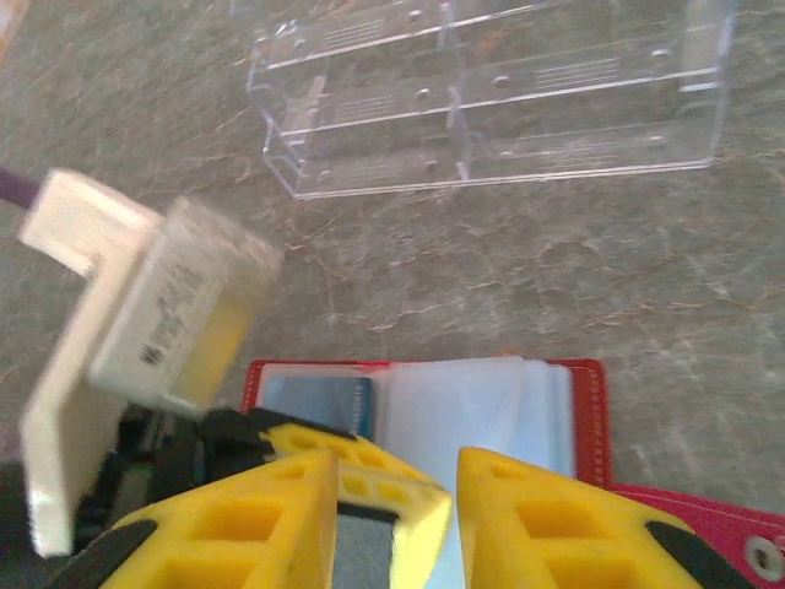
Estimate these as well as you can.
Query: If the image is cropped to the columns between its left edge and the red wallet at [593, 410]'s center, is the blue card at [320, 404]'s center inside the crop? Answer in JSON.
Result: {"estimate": "yes"}
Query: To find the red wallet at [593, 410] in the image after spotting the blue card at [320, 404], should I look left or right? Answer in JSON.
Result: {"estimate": "right"}
